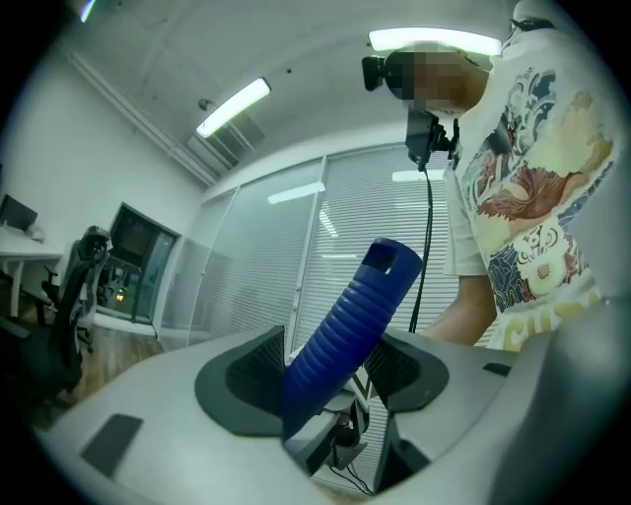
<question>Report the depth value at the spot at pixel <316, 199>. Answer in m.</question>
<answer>1.195 m</answer>
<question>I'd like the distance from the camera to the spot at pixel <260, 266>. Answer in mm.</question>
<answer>1160 mm</answer>
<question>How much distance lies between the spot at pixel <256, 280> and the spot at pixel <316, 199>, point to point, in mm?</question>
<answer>819 mm</answer>
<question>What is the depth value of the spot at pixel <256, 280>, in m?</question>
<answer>1.118 m</answer>
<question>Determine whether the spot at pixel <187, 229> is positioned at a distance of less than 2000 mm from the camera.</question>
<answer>no</answer>
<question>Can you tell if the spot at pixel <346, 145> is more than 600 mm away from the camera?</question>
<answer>yes</answer>
